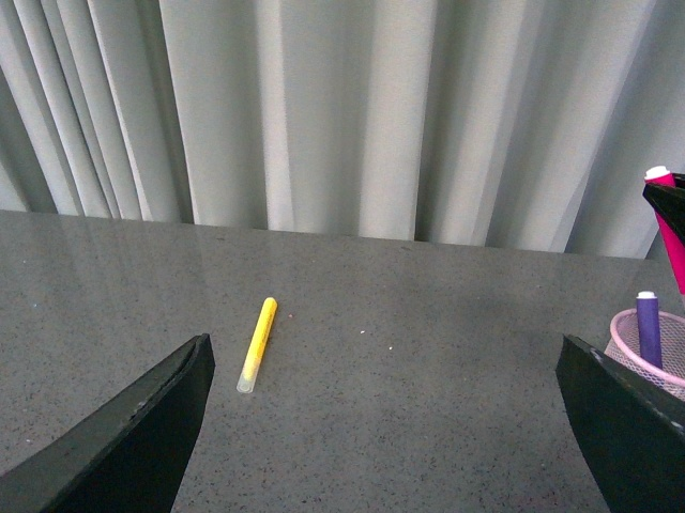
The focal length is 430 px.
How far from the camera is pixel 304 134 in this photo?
595mm

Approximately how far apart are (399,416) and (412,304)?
17.7cm

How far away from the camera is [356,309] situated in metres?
0.524

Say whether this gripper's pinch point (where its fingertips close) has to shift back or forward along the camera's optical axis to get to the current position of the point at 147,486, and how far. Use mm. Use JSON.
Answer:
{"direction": "back", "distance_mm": 28}

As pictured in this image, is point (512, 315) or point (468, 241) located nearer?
point (512, 315)

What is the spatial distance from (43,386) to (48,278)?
0.697 ft

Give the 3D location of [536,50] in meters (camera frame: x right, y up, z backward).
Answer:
(0.251, 0.275, -0.547)

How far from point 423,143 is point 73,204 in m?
0.573

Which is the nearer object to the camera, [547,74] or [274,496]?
[274,496]

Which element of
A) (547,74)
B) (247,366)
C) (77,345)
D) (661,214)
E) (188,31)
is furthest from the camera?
(547,74)

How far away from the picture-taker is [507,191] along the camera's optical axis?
660 mm

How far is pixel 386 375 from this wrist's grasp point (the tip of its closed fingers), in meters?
0.343

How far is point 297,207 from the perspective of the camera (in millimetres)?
659

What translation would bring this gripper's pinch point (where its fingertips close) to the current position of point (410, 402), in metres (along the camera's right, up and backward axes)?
(0.055, -0.110, -0.300)

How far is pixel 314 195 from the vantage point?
65.6 cm

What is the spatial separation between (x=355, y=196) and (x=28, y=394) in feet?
1.588

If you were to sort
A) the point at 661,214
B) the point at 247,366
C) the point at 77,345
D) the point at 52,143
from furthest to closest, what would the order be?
the point at 52,143 → the point at 77,345 → the point at 247,366 → the point at 661,214

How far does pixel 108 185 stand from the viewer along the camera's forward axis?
66.6 cm

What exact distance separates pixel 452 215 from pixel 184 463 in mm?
610

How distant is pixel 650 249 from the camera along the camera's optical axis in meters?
0.662

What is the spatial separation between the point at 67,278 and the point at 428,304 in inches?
18.64

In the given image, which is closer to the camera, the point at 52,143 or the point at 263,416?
the point at 263,416

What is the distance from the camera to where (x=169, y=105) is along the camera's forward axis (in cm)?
61.7

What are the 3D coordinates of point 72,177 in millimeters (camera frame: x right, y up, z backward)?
(-433, 136, -677)

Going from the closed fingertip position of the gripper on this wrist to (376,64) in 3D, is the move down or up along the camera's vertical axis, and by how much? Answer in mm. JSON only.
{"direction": "up", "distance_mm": 280}

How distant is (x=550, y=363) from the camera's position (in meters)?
0.453

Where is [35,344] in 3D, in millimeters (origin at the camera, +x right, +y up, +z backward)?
(-327, -87, -450)
